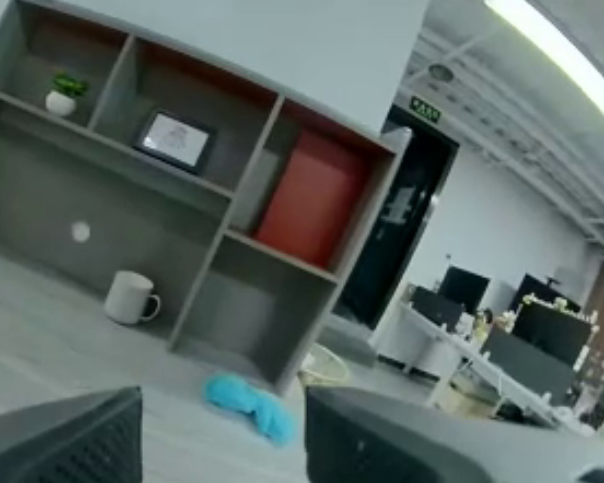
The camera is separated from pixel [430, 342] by 401.1 centimeters.
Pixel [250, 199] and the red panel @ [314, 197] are 14.0 centimeters apart.
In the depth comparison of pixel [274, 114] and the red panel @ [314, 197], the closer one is pixel [274, 114].
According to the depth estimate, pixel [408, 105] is 295.0 centimeters from the camera.
